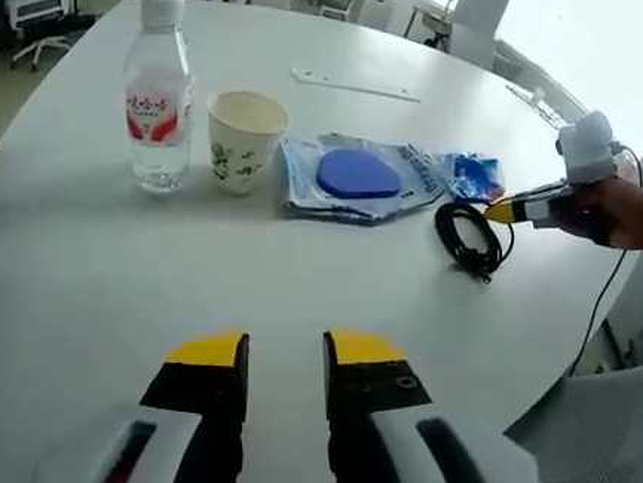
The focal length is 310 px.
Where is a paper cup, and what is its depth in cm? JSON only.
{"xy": [242, 138], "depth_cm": 25.0}
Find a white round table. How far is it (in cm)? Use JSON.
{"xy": [100, 274], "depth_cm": 20.9}
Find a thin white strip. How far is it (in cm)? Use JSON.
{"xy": [355, 82], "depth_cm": 58.5}
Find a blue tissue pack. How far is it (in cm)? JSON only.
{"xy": [471, 173], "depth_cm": 41.9}
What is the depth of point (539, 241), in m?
0.38
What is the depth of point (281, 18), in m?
0.86
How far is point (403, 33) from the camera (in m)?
3.09
